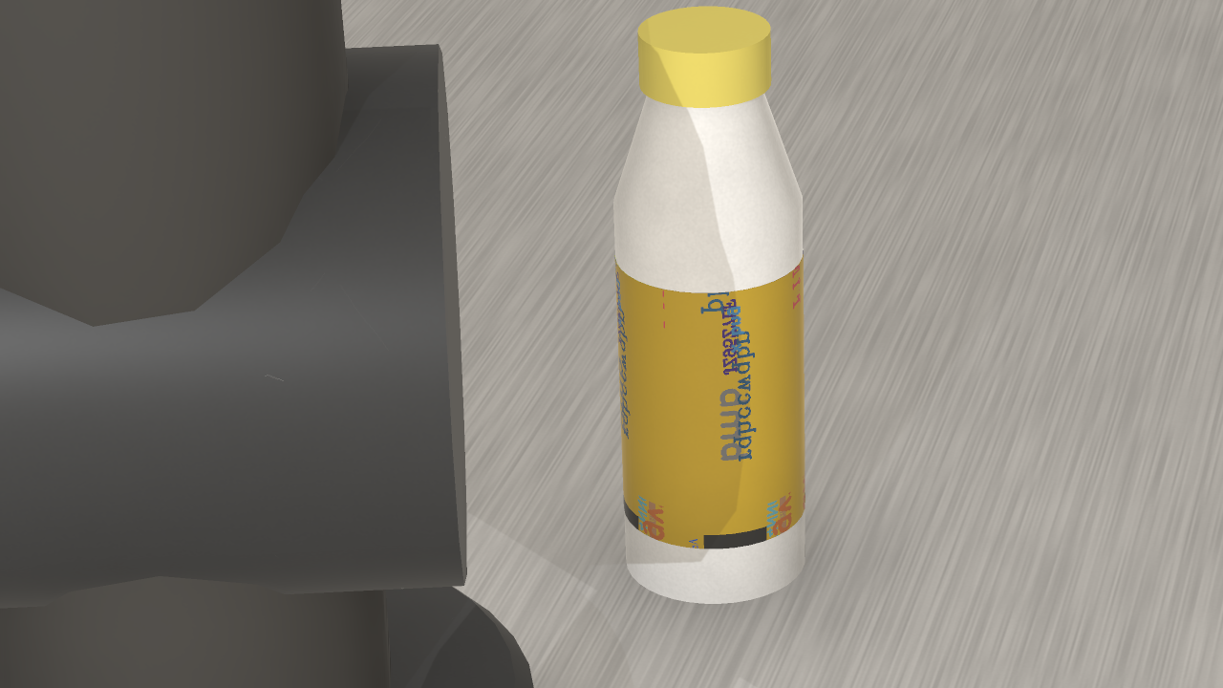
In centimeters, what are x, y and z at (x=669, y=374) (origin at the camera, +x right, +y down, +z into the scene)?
(1.3, 0.7, 76.3)

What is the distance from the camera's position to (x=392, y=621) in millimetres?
716

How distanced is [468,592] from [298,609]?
0.151 meters

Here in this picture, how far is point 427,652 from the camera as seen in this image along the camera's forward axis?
70.5 centimetres

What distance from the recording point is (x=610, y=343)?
916 millimetres

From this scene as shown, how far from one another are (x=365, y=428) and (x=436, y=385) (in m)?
0.015

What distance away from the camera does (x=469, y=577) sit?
0.802 meters

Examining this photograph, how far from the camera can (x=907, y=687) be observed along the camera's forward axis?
2.464ft

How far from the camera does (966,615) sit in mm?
778

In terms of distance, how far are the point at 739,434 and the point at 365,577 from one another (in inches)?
6.02

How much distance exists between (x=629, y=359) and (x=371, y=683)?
0.421ft

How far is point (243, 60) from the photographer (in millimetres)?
577

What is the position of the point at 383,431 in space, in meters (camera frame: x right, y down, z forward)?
(-0.042, 0.016, 0.607)

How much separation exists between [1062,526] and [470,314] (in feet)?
0.656

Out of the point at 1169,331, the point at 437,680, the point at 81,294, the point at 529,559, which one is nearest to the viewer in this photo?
the point at 81,294

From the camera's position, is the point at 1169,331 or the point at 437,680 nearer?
the point at 437,680

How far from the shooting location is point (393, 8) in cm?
116.2

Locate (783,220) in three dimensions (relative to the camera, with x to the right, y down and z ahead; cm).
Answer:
(3.9, -2.8, 75.2)

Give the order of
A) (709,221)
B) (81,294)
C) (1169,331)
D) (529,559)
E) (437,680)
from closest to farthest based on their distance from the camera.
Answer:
(81,294), (437,680), (709,221), (529,559), (1169,331)

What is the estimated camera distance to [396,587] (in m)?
0.644

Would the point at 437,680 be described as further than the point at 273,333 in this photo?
Yes

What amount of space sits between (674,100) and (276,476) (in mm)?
169

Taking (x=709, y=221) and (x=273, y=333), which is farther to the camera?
(x=709, y=221)
